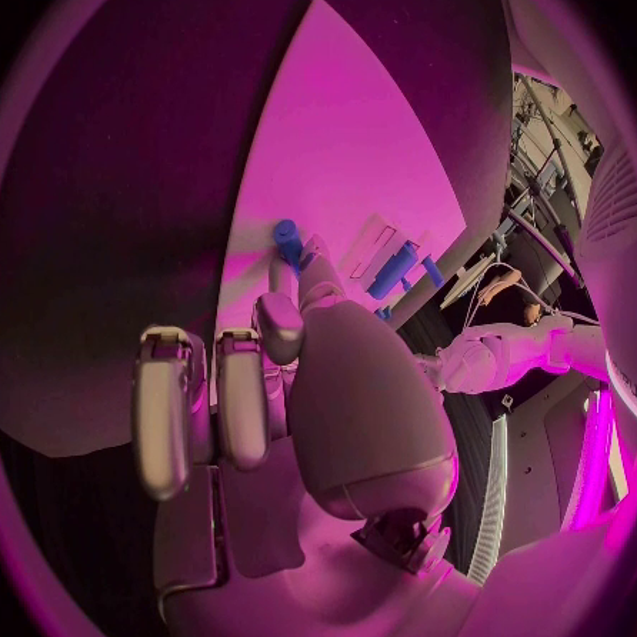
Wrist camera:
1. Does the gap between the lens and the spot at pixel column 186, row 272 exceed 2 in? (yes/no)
Yes
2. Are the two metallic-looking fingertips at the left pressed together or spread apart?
They are spread apart, with a gap between them.
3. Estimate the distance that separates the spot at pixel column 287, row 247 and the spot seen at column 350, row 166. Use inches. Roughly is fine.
Roughly 2 in
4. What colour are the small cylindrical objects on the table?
Blue
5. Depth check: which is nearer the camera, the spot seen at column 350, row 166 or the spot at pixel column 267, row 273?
The spot seen at column 350, row 166
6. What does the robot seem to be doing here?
It seems to be handling small cylindrical parts on a tabletop.
